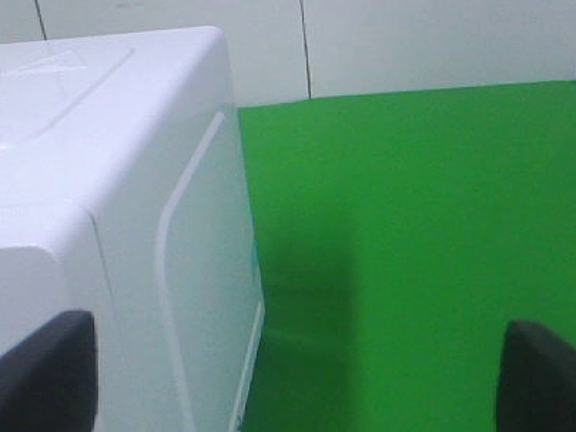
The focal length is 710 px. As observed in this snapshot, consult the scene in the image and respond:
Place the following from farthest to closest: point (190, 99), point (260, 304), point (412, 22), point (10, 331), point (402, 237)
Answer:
point (412, 22), point (402, 237), point (260, 304), point (190, 99), point (10, 331)

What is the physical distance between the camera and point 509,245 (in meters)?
0.627

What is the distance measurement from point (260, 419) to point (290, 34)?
543mm

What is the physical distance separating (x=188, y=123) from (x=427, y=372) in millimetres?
262

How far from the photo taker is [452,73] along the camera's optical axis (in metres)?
0.909

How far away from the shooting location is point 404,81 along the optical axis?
920 mm

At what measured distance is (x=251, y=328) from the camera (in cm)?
49.4

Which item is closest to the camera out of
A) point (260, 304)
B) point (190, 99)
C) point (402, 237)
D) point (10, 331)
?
point (10, 331)

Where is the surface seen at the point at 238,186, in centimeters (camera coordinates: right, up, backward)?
(-3.2, 2.0, -46.6)

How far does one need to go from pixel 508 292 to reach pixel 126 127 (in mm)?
370

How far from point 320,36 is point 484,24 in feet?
0.670

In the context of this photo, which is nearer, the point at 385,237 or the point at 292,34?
the point at 385,237

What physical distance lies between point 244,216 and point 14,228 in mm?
247

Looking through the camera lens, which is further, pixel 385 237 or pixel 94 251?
pixel 385 237

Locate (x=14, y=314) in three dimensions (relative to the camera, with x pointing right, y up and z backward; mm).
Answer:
(-90, -32, -242)

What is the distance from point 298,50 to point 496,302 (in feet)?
1.513

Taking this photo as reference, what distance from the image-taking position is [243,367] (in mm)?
466

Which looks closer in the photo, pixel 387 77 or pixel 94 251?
pixel 94 251

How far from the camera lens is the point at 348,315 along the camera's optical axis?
57.7cm

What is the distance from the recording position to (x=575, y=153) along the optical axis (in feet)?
2.504

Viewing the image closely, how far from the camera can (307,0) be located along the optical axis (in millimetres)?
866

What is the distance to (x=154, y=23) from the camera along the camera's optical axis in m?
0.890

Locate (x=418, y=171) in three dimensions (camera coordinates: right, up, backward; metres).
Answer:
(0.142, 0.048, -0.771)
